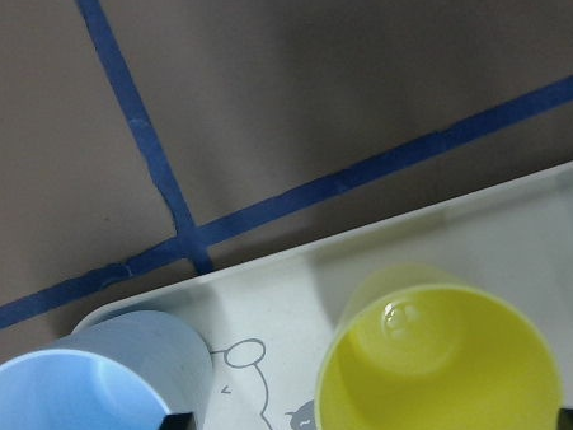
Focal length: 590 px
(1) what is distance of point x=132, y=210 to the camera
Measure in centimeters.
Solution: 26.7 cm
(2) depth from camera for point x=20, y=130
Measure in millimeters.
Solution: 267 mm
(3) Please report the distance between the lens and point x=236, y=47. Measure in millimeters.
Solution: 255 mm
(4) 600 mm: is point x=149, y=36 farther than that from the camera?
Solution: no
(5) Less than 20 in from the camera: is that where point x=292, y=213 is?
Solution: yes
